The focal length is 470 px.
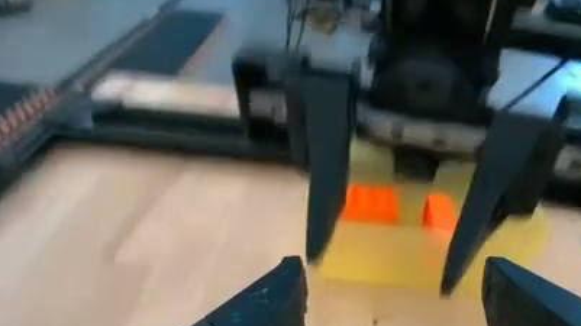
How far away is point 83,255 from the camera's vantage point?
1.270ft

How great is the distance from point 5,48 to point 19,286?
3031 mm

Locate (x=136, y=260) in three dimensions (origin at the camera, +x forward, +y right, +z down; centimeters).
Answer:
(38.3, -12.0, 7.8)

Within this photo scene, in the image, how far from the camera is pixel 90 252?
0.39 metres

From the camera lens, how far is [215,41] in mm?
3201

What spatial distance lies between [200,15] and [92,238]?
11.350 ft

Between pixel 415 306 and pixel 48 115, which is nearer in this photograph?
pixel 415 306

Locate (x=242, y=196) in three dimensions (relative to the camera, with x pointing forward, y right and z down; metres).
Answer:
(0.456, -0.044, 0.033)

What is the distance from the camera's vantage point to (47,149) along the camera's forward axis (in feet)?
1.66

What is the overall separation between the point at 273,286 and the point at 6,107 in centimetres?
262.8

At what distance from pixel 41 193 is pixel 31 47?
2.91 m

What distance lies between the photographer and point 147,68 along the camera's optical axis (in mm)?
2795

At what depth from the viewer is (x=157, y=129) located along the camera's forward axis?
0.54 metres

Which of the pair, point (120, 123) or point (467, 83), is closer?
point (467, 83)

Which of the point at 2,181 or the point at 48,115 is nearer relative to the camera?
the point at 2,181

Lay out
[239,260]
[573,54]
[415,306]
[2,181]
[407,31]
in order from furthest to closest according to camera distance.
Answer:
1. [573,54]
2. [2,181]
3. [239,260]
4. [415,306]
5. [407,31]

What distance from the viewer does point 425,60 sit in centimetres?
20.0

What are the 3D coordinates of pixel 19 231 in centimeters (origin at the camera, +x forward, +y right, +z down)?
(41.1, -22.1, 5.7)

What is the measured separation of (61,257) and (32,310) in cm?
5.3

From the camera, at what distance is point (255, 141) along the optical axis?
0.26 m

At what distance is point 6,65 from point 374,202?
2873 mm

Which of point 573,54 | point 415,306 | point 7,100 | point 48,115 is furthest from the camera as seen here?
point 7,100

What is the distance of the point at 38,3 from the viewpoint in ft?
11.94
